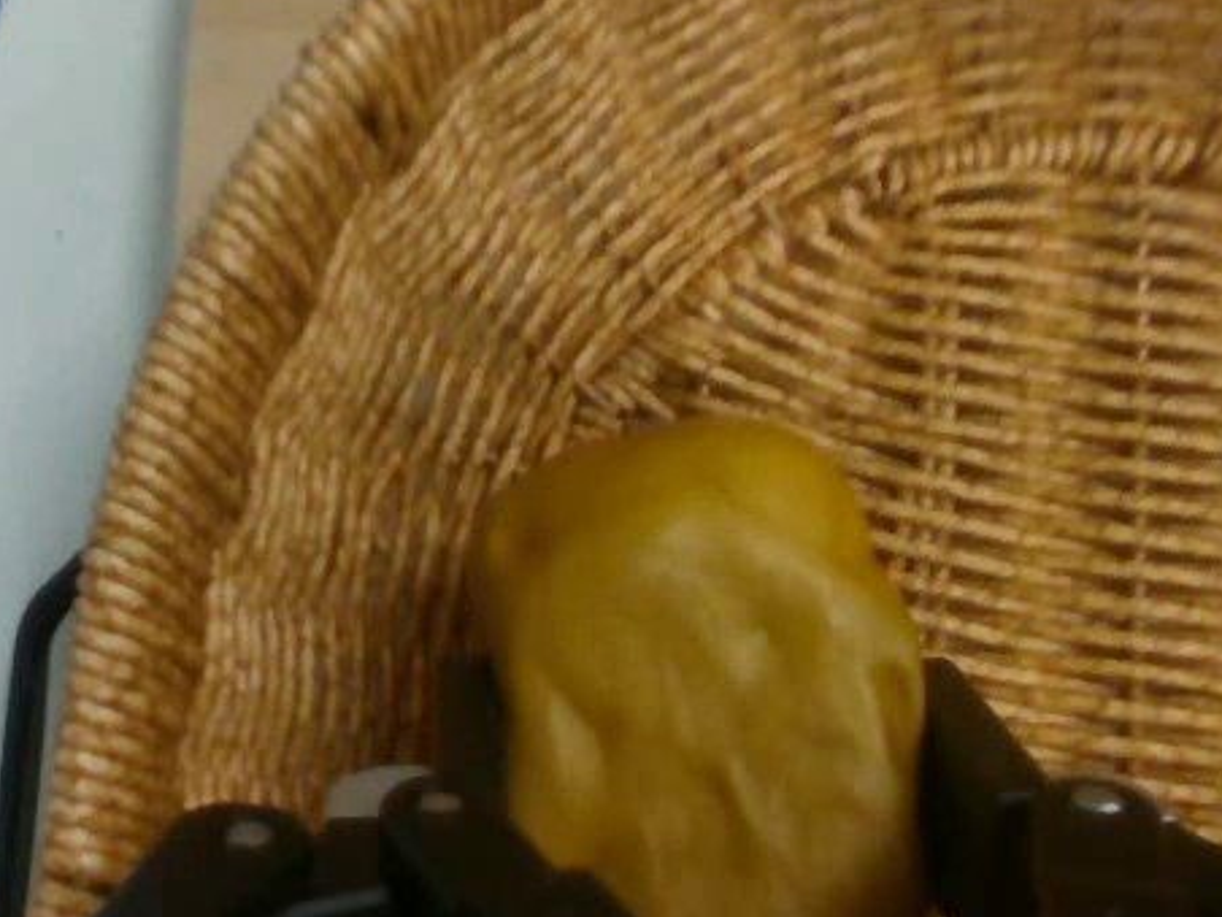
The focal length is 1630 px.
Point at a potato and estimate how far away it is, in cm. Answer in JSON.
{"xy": [720, 664], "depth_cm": 16.2}
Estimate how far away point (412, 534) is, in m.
0.222
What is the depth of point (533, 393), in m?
0.232
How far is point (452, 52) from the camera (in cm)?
19.9
